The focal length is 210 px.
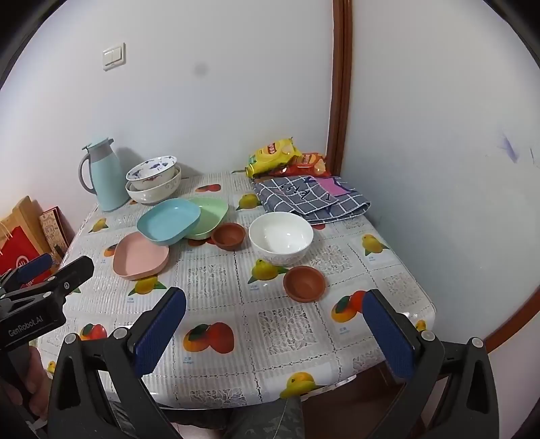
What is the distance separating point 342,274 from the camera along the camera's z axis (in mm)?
377

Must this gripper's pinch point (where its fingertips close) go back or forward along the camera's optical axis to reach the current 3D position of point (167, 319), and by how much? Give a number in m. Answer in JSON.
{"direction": "back", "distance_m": 0.051}

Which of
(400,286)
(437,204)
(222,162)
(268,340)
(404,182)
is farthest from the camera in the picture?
(222,162)

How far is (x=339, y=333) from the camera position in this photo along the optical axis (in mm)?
289

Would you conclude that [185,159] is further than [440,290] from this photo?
Yes

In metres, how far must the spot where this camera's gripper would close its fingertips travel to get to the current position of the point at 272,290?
0.238

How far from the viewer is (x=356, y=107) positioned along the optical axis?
2.001 ft

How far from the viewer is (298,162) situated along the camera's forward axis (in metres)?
0.650

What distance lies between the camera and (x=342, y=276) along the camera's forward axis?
375mm

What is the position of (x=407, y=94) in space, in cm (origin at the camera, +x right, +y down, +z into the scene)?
(35.4, -36.0, 38.0)

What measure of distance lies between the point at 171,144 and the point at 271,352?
0.698 meters

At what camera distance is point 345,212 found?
1.636ft

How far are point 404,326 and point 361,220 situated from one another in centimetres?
48.3

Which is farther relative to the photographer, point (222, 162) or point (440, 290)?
point (222, 162)

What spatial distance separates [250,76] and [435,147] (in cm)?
60.3

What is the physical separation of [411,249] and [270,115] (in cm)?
64.4

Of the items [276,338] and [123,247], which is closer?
[276,338]

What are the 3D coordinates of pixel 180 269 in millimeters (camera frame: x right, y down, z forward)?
(-189, 80, 384)

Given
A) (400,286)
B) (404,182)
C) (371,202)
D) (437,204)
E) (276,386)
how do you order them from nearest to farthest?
1. (276,386)
2. (400,286)
3. (437,204)
4. (404,182)
5. (371,202)

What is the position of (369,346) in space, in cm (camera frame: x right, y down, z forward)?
(15.0, 18.3, 26.6)

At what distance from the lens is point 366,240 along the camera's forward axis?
446 millimetres

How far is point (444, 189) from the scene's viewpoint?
0.360 m

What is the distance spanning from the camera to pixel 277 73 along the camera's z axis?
1.884 ft

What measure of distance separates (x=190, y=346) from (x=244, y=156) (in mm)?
655

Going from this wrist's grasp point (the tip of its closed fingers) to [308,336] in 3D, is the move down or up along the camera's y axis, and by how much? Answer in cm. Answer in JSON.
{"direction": "down", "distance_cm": 12.8}

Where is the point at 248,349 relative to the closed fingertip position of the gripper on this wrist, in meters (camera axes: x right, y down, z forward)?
(-0.039, 0.141, 0.144)

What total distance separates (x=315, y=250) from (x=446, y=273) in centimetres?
35.1
